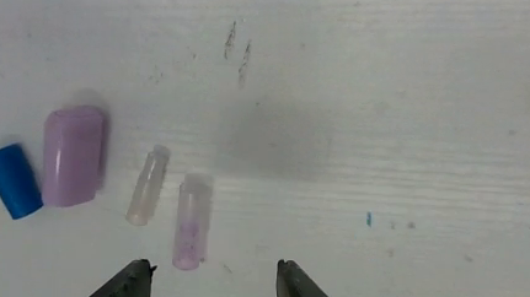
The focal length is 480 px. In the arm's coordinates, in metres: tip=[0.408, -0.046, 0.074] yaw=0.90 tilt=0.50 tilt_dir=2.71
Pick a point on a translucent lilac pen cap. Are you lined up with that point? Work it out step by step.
Translucent lilac pen cap: pixel (193, 220)
Where the gripper would land: (244, 187)
Gap right in the picture ≈ -0.023 m
Gap up in the picture ≈ -0.017 m
Picture right, in the arm's axes = (cos(yaw), sin(yaw)) = (cos(0.90), sin(0.90)) = (0.622, 0.783)
Picture up, in the arm's axes = (-sin(yaw), cos(yaw)) = (-0.783, 0.622)
Move = gap right × picture right + gap up × picture up = -0.023 × (0.622, 0.783) + (-0.017) × (-0.783, 0.622) = (-0.001, -0.029) m
Goal = tip + move = (0.408, -0.046) + (-0.001, -0.029) = (0.407, -0.075) m
Distance to move = √((-0.001)² + (-0.029)²) = 0.029 m
Lined up (within 0.02 m)? 0.029 ≥ 0.02, so no
